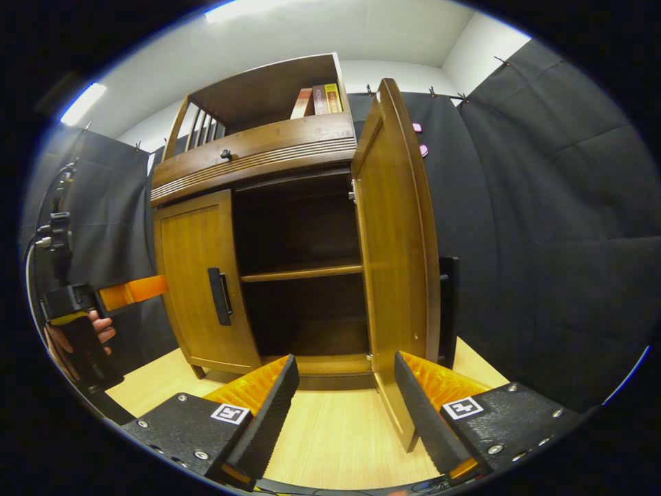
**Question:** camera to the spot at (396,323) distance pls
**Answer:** 23.0 centimeters

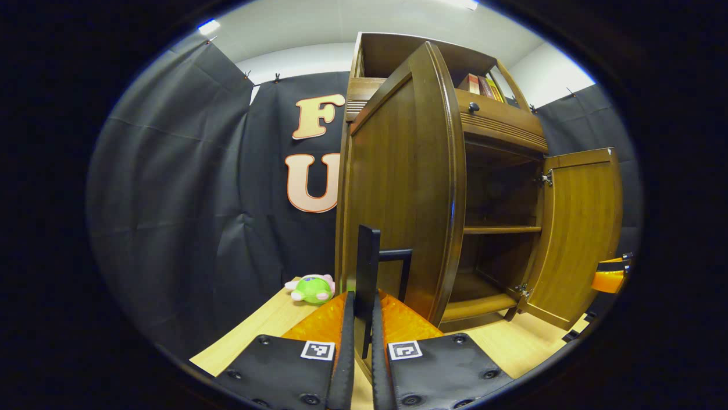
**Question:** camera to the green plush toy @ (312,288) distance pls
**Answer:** 56.7 centimeters

